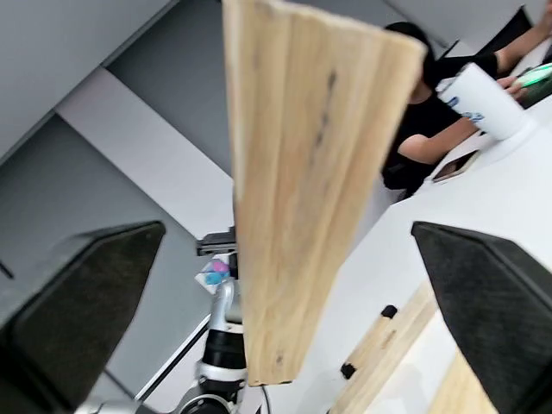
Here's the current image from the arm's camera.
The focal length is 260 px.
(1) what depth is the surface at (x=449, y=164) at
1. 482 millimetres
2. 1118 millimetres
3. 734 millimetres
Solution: 3.
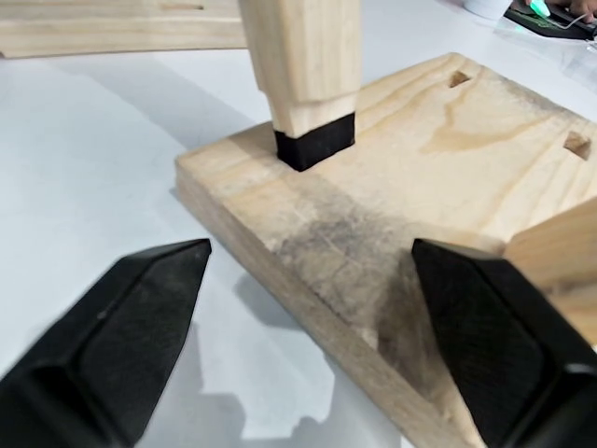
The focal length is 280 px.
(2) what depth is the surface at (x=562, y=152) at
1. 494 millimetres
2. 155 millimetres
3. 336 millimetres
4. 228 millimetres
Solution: 2.
